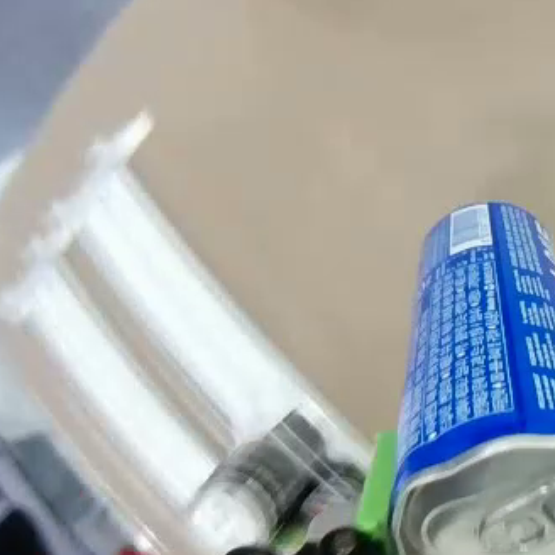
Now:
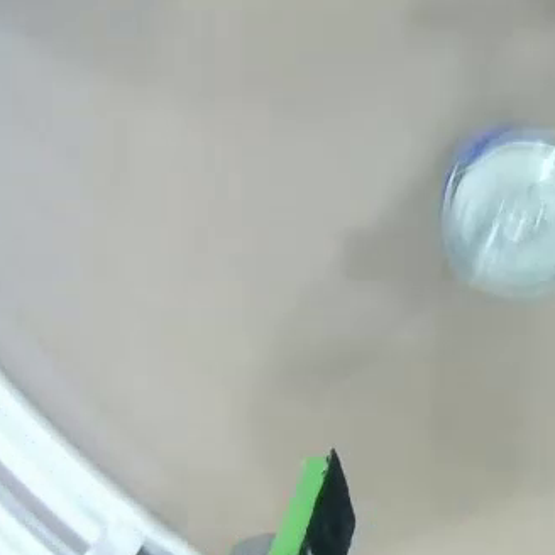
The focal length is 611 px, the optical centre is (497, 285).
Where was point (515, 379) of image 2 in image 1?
out of view
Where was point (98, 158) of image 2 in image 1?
[322, 68]
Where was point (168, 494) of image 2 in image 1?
[331, 358]
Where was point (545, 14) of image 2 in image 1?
out of view
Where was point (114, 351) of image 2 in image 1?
[309, 223]
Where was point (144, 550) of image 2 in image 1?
[296, 412]
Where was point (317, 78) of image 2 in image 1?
[503, 22]
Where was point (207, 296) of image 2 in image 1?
[402, 178]
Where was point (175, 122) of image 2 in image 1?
[391, 46]
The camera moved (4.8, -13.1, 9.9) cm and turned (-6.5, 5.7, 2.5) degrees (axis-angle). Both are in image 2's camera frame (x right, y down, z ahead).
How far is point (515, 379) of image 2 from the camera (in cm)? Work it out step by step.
Same point in image 1: out of view, so can't triangulate
Estimated depth ≈ 35.1 cm
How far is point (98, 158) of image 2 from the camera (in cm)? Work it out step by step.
Same point in image 1: (322, 68)
Lens distortion: too large to triangulate
Estimated depth ≈ 29.8 cm
